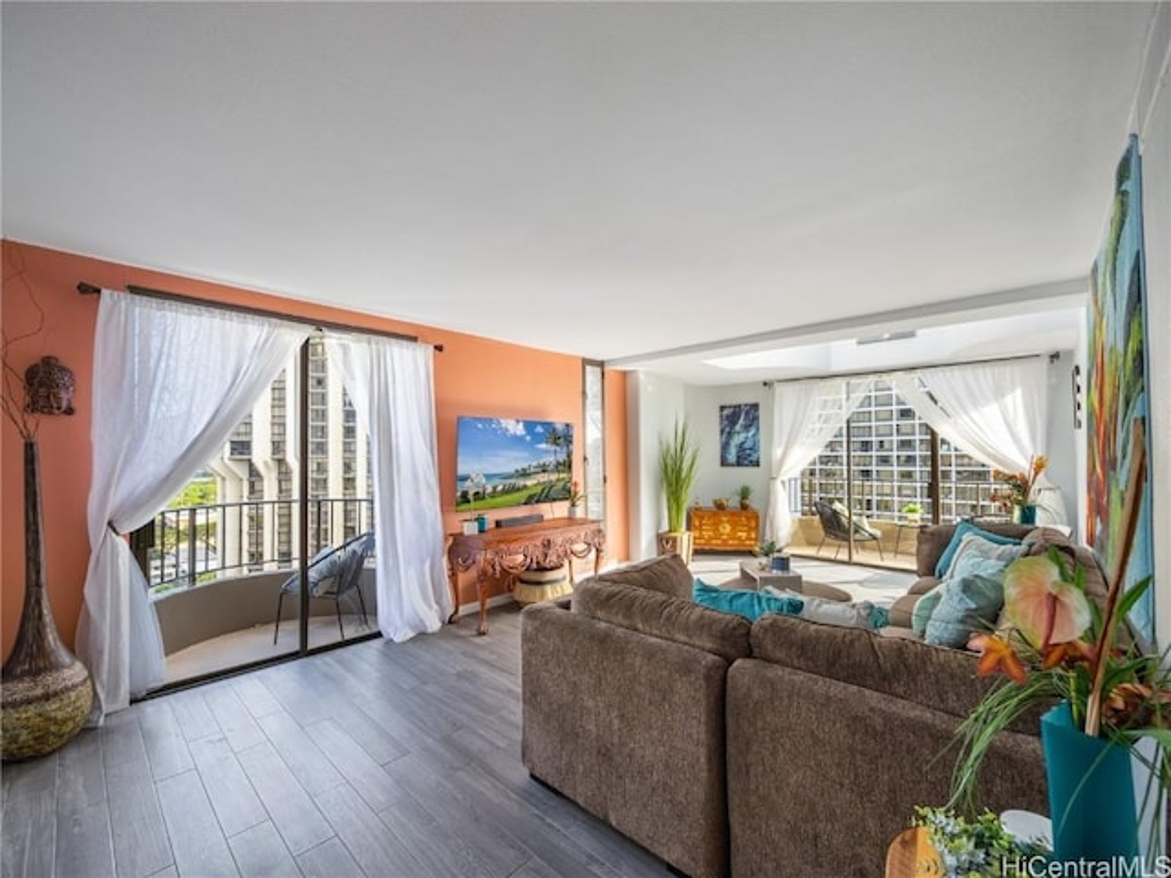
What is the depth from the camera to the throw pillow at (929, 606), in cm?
253.5
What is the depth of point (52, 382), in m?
2.512
